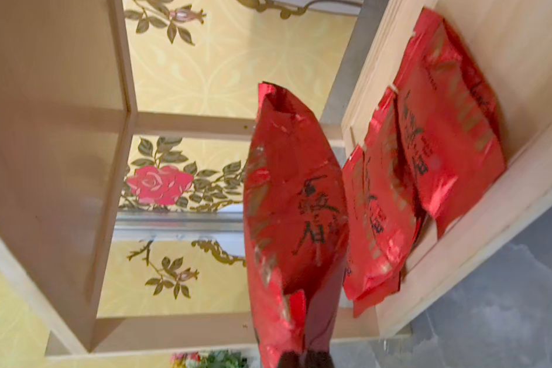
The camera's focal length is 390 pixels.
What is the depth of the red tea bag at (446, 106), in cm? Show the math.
Physical span ≈ 10.2 cm
Edge pixels: (434, 12), (461, 215)
Span in the image = sqrt((461 - 434)^2 + (215 - 12)^2) = 205 px
Distance = focal length * physical span / span in the image = 390 * 10.2 / 205 = 19.4 cm
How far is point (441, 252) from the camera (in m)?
0.209
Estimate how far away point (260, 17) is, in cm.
45.6
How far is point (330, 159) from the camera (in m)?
0.117
